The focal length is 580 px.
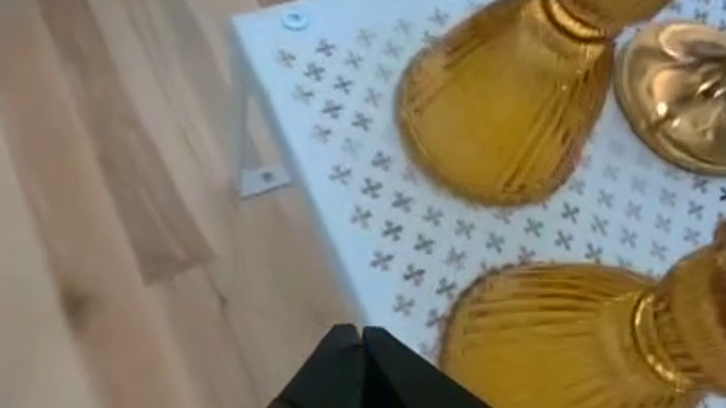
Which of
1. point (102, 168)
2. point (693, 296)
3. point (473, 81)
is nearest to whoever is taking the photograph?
point (693, 296)

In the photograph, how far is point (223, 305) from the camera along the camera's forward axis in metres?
0.30

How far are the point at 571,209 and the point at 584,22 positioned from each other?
0.234 ft

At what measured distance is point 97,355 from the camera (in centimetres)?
27.7

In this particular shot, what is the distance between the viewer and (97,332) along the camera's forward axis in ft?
0.92

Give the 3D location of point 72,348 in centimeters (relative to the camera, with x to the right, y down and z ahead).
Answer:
(-14.7, 7.3, 27.5)

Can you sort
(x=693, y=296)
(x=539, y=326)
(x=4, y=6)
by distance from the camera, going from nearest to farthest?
(x=693, y=296) < (x=539, y=326) < (x=4, y=6)

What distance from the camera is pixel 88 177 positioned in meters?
0.31

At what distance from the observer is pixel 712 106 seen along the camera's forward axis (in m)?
0.23

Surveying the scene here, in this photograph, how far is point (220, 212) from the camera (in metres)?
0.32

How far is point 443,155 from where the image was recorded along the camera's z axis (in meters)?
0.20

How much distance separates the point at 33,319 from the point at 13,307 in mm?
12

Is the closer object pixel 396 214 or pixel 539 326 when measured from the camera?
pixel 539 326

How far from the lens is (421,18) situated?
228 millimetres

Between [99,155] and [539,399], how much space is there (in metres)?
0.27

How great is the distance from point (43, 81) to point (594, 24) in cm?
30.0

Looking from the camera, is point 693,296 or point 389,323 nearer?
point 693,296

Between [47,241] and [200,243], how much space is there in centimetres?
8.1

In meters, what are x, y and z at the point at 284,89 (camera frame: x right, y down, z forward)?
(-0.027, -0.039, 0.203)

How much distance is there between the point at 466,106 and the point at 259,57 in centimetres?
7.3

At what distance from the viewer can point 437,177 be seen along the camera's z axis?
201 mm

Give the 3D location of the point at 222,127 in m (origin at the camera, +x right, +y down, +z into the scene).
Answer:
(-0.084, -0.045, 0.344)

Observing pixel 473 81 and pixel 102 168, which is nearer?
pixel 473 81
